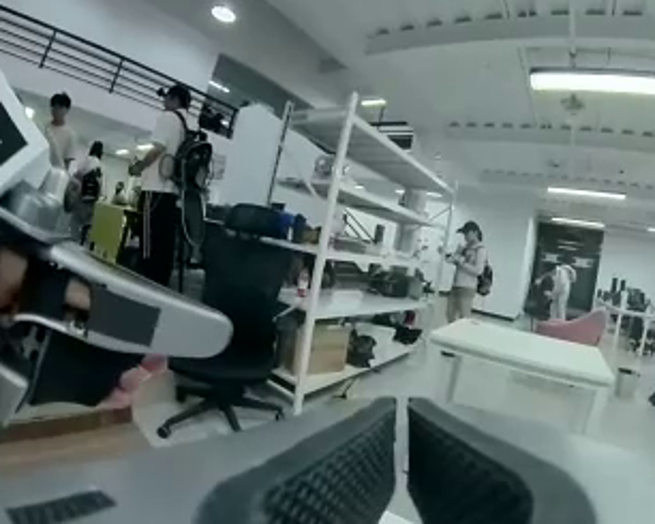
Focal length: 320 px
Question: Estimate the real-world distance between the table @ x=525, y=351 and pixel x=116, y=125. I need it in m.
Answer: about 8.210 m

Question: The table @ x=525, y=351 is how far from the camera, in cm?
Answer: about 123.4 cm

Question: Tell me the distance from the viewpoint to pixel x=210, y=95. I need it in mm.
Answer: about 7509 mm

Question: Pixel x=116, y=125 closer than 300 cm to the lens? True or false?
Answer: false

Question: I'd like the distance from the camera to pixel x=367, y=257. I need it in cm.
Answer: about 222.7 cm

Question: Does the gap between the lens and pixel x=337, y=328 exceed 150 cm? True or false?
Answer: true

